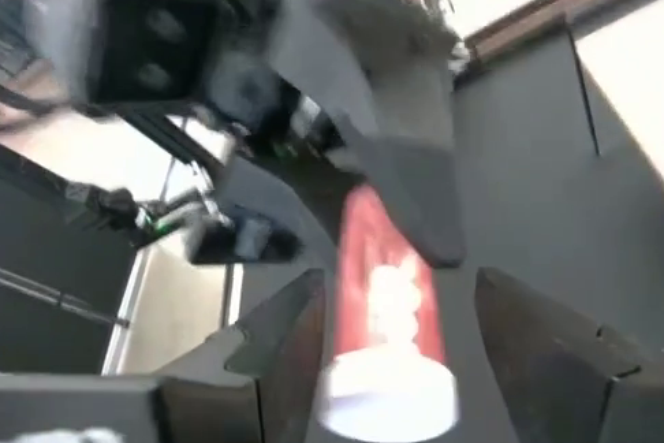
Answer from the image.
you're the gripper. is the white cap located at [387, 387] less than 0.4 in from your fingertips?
no
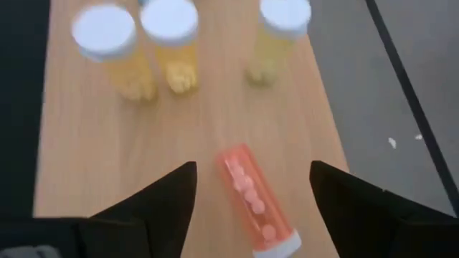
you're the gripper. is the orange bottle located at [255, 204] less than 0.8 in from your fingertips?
no
